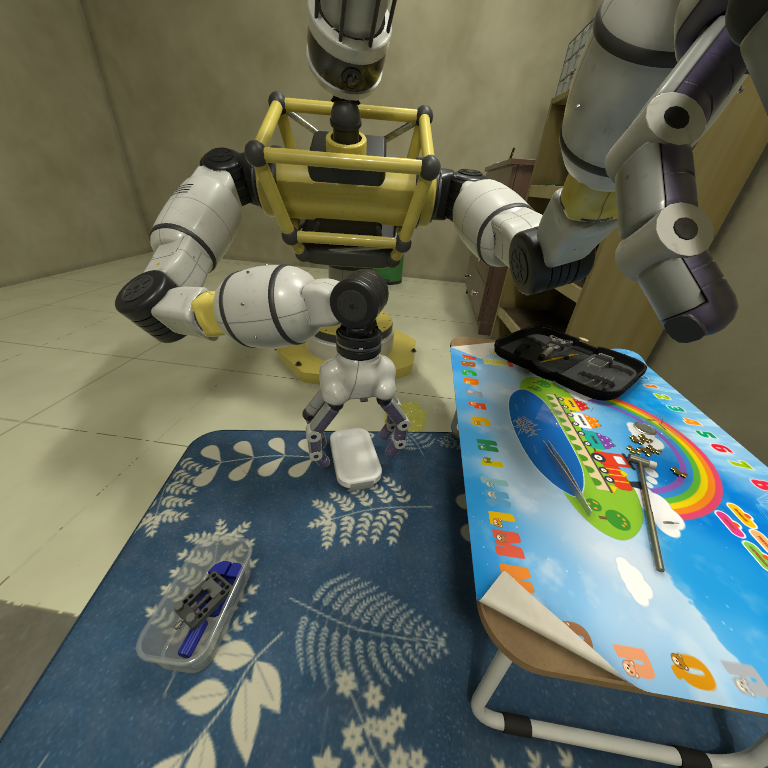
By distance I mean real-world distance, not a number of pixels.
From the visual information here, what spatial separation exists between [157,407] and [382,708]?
0.991 m

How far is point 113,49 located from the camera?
83.71 inches

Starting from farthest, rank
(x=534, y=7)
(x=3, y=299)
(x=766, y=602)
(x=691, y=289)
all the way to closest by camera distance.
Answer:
(x=534, y=7), (x=3, y=299), (x=766, y=602), (x=691, y=289)

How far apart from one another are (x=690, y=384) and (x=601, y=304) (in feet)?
0.948

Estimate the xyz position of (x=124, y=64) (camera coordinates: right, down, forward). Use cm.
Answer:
(-172.5, -212.4, 215.9)

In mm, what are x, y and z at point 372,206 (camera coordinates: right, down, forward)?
(-33, -509, 932)

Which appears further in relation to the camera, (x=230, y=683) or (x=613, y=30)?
(x=230, y=683)

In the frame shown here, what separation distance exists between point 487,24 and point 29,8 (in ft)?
8.344

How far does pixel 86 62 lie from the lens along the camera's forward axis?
6.901 feet

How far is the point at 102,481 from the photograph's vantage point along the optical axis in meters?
0.768

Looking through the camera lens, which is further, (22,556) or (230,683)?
(22,556)

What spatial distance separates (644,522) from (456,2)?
2.731 meters

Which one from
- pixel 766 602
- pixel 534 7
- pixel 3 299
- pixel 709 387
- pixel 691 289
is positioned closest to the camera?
pixel 691 289

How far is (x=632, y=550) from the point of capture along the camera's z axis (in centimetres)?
31.3

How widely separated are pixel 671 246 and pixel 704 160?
876 millimetres

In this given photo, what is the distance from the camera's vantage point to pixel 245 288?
0.535 meters

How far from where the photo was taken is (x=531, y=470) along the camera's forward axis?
395 mm

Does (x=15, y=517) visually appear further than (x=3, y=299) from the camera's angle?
No

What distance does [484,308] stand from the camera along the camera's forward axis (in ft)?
5.338

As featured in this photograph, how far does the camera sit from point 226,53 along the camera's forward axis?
2.064 m

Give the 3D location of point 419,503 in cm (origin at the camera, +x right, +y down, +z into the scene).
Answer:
(7.3, 24.6, 66.7)

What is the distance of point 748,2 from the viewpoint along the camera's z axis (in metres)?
0.106

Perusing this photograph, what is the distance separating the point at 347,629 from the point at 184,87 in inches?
125.09
